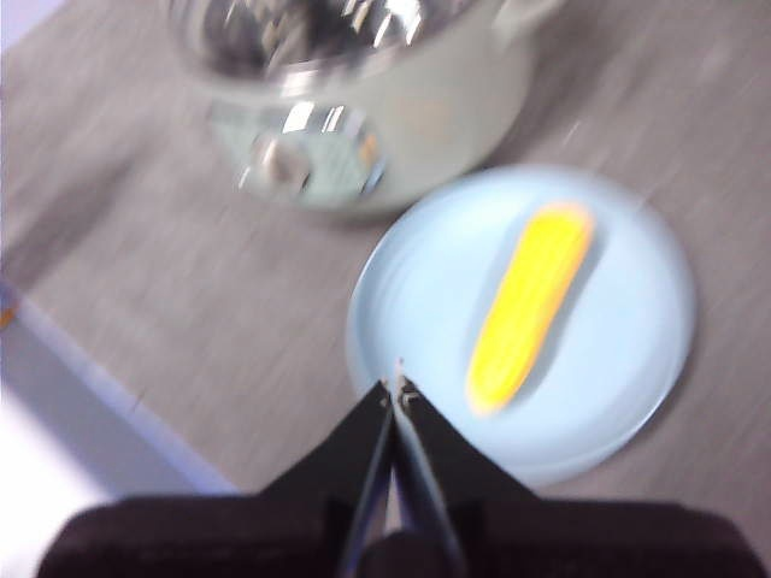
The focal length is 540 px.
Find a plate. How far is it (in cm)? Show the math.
Location: (627, 313)
Edges: (385, 236), (671, 387)
Apparent size = sqrt((671 - 385)^2 + (387 - 236)^2) = 323 px
Actual size: about 19.9 cm
Depth = focal length * actual size / apparent size = 540 * 19.9 / 323 = 33.3 cm
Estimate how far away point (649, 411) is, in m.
0.29
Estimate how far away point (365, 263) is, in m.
0.41
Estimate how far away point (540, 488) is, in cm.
30.0
